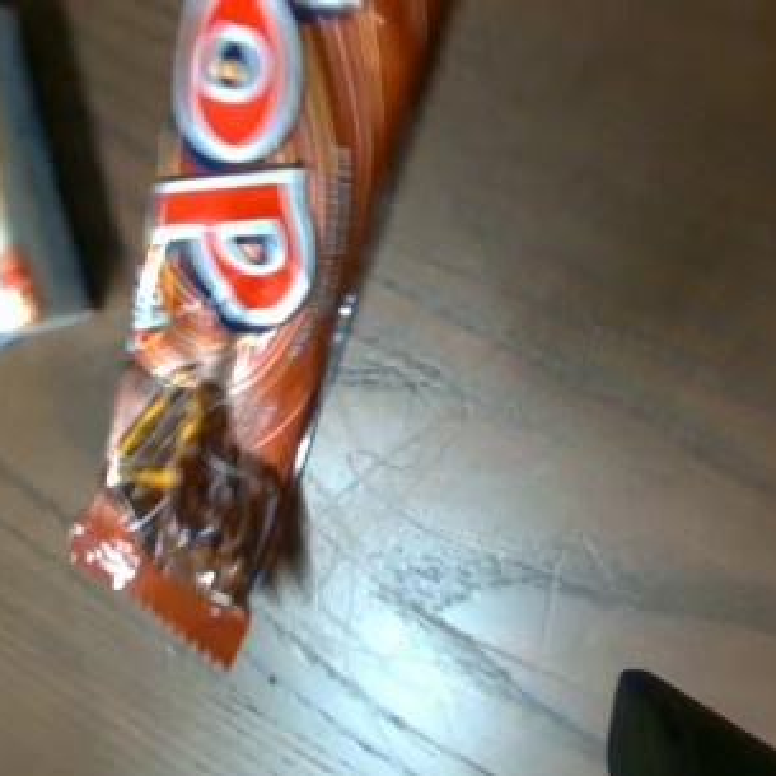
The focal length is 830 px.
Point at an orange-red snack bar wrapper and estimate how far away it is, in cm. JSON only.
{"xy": [296, 72], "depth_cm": 15.2}
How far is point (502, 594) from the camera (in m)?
0.178
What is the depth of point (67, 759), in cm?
24.7
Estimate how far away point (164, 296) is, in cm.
17.9
